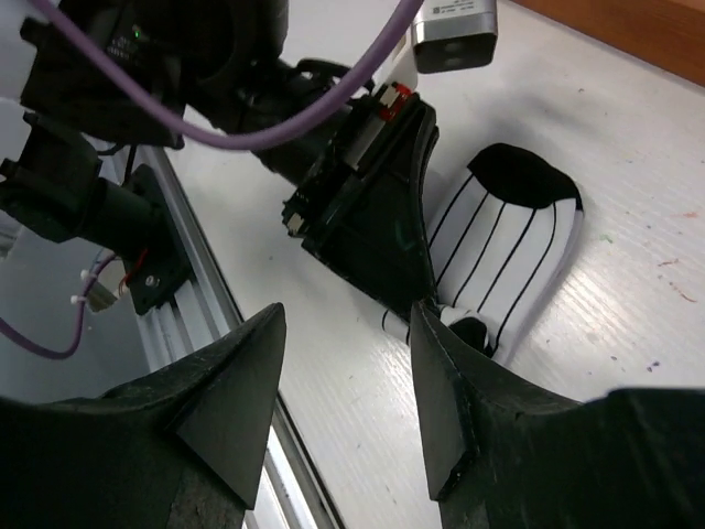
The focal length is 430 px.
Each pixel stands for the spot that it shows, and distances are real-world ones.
direct distance pixel (260, 304)–pixel (107, 222): 17.9 centimeters
range to pixel (334, 34): 43.0 centimeters
pixel (342, 357) camera depth: 28.8 centimeters
pixel (107, 222) distance to camera: 39.8 centimeters
